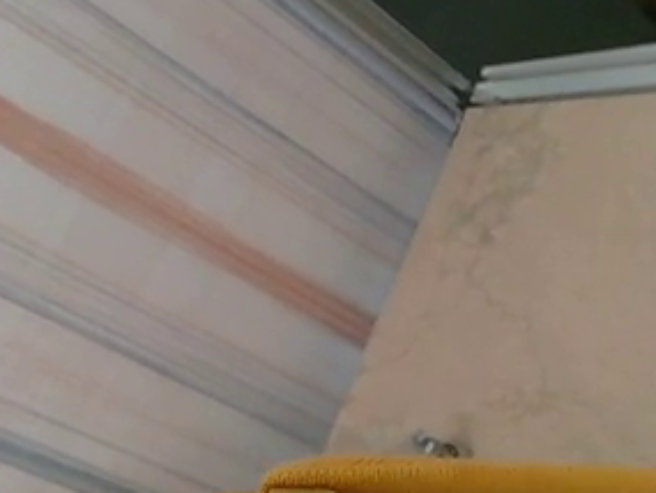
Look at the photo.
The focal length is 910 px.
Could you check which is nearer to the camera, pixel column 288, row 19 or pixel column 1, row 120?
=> pixel column 1, row 120
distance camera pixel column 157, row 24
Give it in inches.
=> 29.6
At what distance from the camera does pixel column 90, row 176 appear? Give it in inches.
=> 28.8
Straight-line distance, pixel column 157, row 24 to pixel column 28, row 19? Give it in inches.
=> 4.3
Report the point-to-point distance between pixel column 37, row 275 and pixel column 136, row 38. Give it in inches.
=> 8.3
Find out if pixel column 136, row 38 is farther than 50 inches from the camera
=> No
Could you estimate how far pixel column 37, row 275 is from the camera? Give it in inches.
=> 28.0
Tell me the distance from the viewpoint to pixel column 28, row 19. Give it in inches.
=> 27.1
